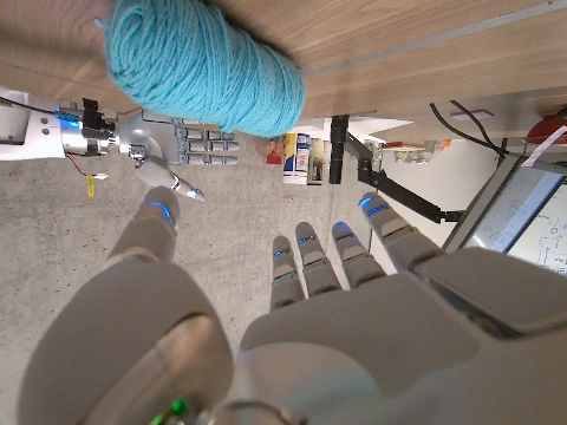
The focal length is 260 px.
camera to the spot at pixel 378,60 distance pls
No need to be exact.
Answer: ~39 centimeters.
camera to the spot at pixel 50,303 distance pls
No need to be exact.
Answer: ~68 centimeters.
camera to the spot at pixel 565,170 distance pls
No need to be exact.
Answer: ~87 centimeters.
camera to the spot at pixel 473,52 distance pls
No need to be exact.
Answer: ~37 centimeters.
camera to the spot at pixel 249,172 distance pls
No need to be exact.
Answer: ~122 centimeters.
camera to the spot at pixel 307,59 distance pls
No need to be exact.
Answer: ~39 centimeters.
